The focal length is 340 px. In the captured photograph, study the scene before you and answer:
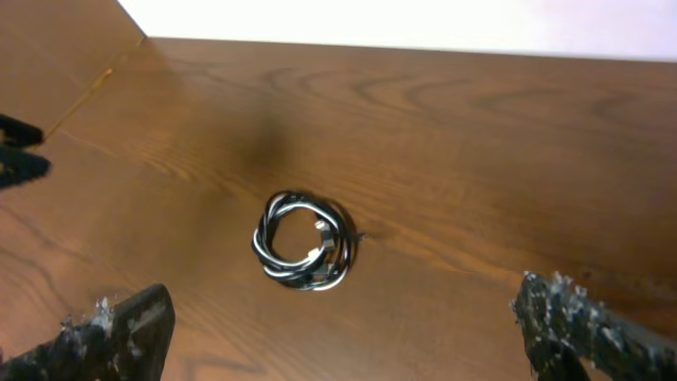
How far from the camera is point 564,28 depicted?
451mm

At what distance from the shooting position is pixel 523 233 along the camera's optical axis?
37.5 cm

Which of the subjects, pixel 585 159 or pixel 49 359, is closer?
pixel 49 359

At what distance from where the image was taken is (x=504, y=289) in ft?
1.152

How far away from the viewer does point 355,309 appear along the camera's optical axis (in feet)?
1.265

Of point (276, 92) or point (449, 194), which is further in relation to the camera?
point (276, 92)

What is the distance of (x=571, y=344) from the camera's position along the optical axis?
7.3 centimetres

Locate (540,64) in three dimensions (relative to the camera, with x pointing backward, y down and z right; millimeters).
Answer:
(-489, -179, 294)

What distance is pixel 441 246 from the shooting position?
0.394m

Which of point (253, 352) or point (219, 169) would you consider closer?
point (253, 352)

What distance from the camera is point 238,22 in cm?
72.4

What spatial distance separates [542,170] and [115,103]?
87.0cm

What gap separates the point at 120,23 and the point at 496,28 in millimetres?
905

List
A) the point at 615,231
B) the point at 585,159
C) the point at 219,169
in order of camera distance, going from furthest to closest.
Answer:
the point at 219,169, the point at 585,159, the point at 615,231

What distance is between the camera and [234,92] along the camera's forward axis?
2.206 ft

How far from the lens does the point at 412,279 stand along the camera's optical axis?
384 mm

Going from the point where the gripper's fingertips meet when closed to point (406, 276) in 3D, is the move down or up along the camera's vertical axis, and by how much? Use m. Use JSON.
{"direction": "down", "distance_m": 0.064}

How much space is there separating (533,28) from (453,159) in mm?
219

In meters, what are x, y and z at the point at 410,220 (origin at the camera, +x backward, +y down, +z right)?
(-0.422, 0.039, 0.093)

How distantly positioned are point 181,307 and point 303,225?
195 mm

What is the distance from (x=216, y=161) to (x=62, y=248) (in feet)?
1.007

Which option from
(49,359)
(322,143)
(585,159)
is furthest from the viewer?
(322,143)

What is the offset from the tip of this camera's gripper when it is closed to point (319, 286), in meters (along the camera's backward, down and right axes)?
(-0.314, 0.081, -0.018)

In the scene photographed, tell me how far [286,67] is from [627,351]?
26.68 inches

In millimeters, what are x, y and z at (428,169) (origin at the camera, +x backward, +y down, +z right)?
(-452, -25, 123)

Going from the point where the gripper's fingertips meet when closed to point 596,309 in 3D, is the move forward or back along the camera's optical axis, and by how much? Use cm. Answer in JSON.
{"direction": "back", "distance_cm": 2.3}

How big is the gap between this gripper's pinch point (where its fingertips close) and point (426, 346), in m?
0.295
